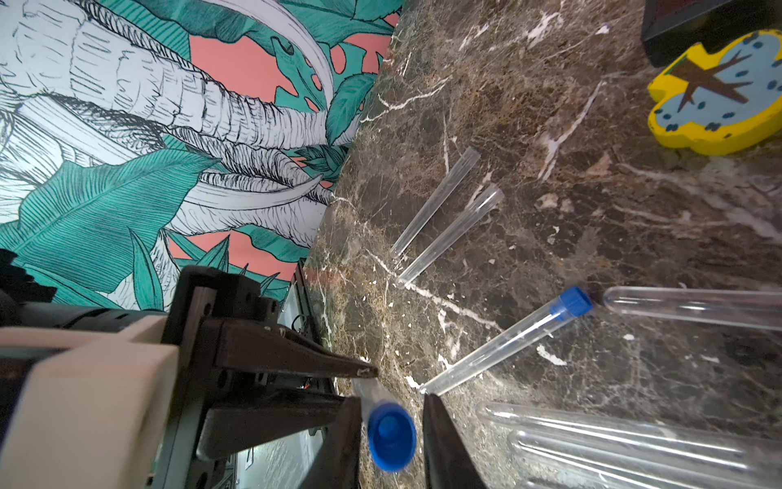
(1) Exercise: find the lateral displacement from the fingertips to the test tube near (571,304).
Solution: right: 4.3 in
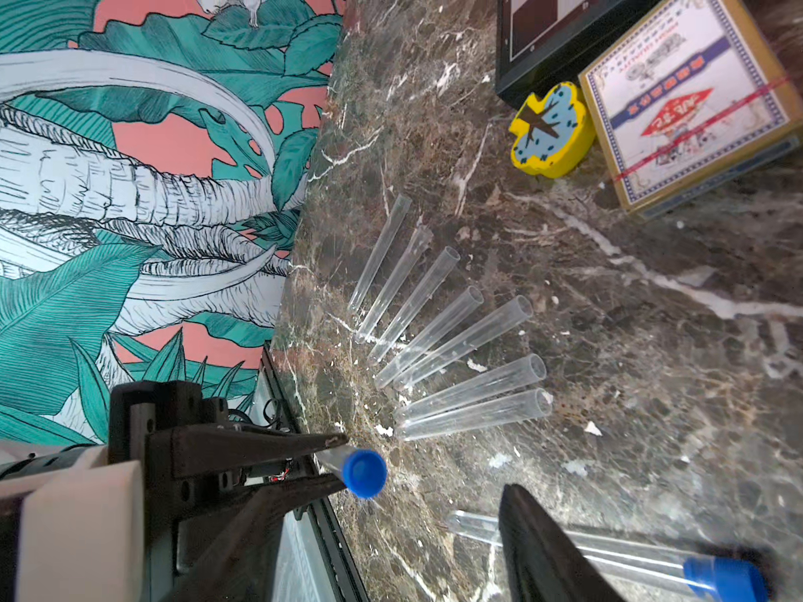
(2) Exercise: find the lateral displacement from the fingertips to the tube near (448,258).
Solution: right: 2.0 in
